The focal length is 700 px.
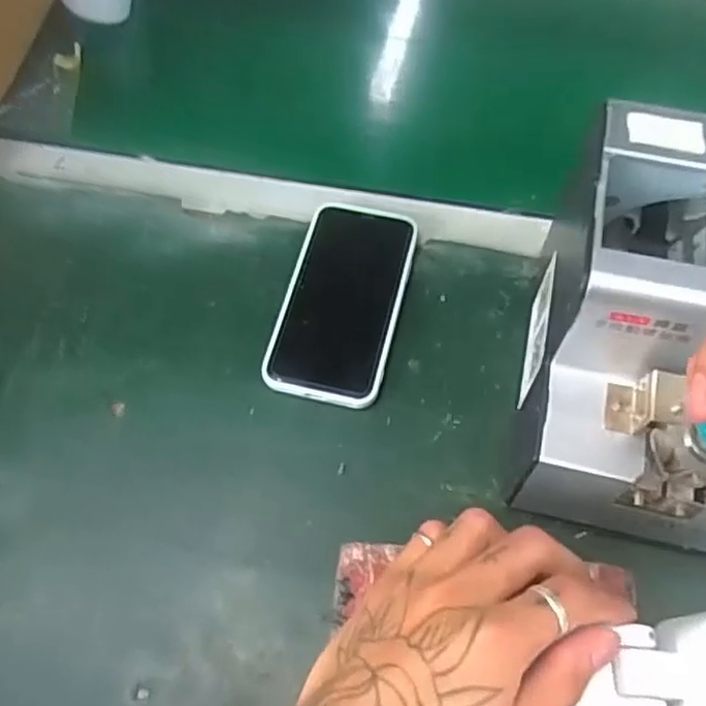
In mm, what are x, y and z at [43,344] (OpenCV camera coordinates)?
(-203, -6, 457)

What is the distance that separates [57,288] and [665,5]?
2.398 feet

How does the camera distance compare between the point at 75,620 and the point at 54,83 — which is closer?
the point at 75,620

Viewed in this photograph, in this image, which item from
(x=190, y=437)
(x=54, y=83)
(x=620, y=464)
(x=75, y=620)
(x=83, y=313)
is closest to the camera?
(x=620, y=464)

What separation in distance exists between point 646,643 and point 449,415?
0.168 m

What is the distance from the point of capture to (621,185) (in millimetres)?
358

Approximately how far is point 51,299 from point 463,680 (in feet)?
1.184

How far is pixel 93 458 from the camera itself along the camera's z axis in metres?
0.418

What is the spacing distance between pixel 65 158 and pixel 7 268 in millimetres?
118

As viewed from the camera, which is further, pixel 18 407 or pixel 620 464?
pixel 18 407

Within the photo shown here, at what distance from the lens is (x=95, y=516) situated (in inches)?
15.91

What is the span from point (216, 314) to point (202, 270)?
0.039m

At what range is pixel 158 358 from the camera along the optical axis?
0.447m

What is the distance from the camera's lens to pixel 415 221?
0.490 m

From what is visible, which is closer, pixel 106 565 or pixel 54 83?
pixel 106 565

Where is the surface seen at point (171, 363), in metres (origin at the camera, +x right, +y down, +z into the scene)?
(-0.116, 0.007, 0.444)

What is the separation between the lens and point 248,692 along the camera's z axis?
1.171 ft

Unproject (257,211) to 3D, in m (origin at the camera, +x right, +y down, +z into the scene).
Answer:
(-0.069, -0.102, 0.500)

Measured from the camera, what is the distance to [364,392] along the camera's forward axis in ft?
1.417

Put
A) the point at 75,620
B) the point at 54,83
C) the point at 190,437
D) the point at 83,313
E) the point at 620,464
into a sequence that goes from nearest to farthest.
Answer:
1. the point at 620,464
2. the point at 75,620
3. the point at 190,437
4. the point at 83,313
5. the point at 54,83

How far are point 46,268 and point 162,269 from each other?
0.262ft

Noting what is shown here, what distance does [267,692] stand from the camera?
1.168 ft

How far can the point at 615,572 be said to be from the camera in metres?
0.341
